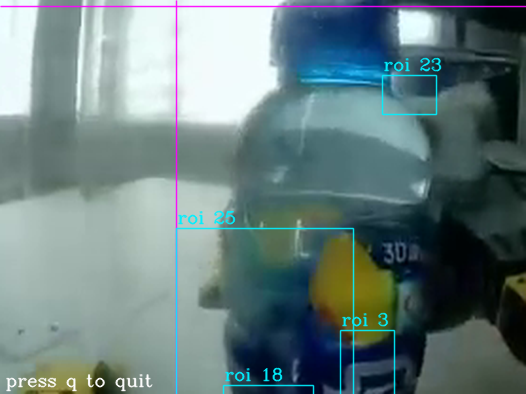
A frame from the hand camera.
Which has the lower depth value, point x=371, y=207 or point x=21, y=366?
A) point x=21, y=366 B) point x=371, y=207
B
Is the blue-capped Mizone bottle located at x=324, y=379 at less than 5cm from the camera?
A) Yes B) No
B
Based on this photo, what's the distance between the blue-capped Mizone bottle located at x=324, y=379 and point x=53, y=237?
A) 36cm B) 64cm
B
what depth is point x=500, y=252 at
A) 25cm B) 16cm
B
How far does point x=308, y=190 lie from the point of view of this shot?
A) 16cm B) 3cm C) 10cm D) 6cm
C
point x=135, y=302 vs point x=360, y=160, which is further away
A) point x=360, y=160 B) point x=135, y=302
B
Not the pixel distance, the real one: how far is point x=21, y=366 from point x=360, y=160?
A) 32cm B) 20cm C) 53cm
A
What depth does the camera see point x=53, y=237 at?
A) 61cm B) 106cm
A
